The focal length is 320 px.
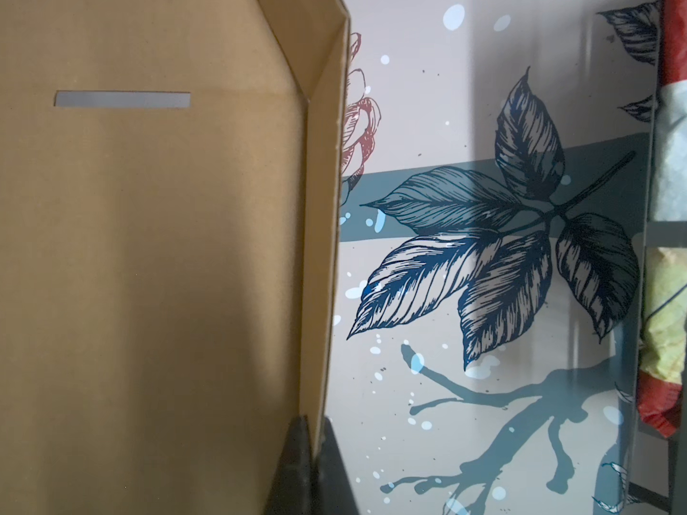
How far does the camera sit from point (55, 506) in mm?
110

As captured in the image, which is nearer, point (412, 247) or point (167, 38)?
point (167, 38)

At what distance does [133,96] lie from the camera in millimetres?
119

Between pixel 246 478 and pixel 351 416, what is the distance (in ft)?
1.451

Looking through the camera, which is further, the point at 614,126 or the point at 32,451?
the point at 614,126

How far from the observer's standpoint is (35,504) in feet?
0.358

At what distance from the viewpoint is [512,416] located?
1.440ft

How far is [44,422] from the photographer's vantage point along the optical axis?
110 mm

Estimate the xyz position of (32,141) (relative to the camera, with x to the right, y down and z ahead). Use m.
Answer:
(-0.123, -0.043, 0.115)

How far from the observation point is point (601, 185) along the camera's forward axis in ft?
1.193

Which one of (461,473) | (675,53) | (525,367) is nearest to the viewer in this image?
(675,53)

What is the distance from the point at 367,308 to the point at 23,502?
0.401 metres

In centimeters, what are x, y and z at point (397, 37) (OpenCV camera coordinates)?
(6.4, -25.3, 39.7)

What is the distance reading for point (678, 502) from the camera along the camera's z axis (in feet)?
0.809

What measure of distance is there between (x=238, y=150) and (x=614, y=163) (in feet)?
1.298

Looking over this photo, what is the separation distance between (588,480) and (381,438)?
0.249 meters

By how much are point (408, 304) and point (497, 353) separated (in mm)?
119

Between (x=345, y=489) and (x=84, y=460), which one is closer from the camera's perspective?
(x=345, y=489)

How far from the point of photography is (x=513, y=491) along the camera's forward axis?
45.4 centimetres

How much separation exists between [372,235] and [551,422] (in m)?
0.303

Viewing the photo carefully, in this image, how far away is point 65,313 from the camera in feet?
0.367

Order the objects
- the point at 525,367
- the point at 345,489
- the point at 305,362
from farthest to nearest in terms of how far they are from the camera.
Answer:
the point at 525,367 → the point at 305,362 → the point at 345,489

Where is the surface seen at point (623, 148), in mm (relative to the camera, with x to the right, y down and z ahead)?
(278, -103, 351)
